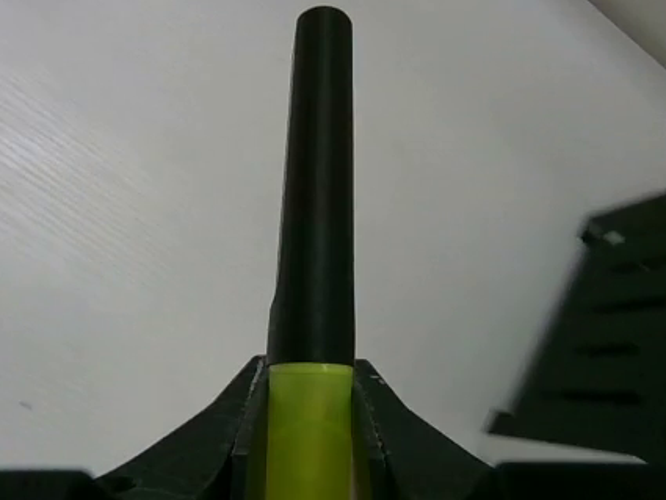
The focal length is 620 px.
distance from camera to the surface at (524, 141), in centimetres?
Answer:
46.2 centimetres
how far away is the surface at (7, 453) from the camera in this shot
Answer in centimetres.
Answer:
30.2 centimetres
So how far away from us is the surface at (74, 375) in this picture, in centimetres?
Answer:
32.1 centimetres
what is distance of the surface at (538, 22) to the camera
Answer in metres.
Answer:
0.487 metres
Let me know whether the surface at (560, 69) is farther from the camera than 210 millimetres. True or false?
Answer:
true
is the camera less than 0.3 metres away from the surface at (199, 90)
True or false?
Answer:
false
